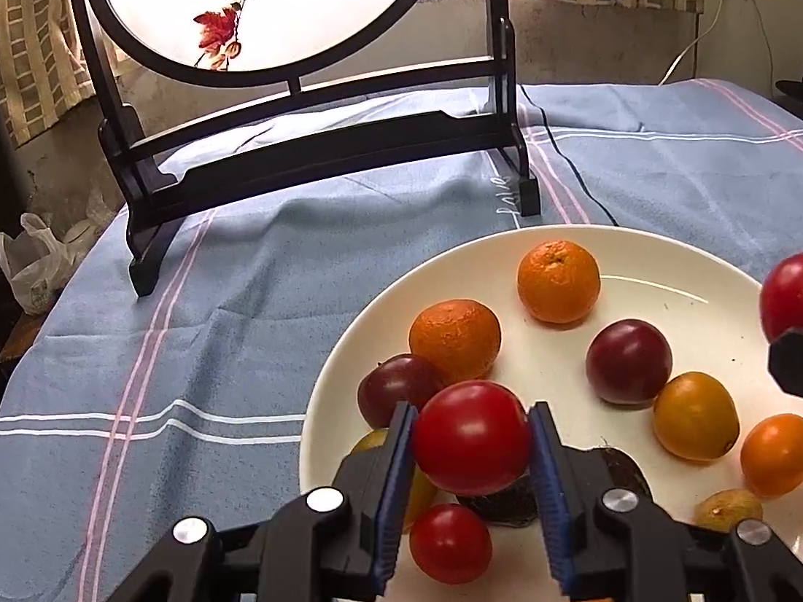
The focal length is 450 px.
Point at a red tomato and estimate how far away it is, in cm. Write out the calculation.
Location: (470, 436)
Endpoints: (457, 383), (483, 494)
Apparent span = √((483 - 457)² + (494 - 383)²) = 114 px
Physical span ≈ 2.8 cm
Distance from the camera = focal length · physical span / apparent span = 450 · 2.8 / 114 = 11.1 cm
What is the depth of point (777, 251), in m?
0.293
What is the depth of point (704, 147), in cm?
42.3
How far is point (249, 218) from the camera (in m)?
0.365
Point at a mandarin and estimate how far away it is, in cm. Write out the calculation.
Location: (454, 334)
Endpoints: (425, 308), (491, 366)
Apparent span = √((491 - 425)² + (366 - 308)²) = 88 px
Physical span ≈ 4.1 cm
Distance from the camera = focal length · physical span / apparent span = 450 · 4.1 / 88 = 21.0 cm
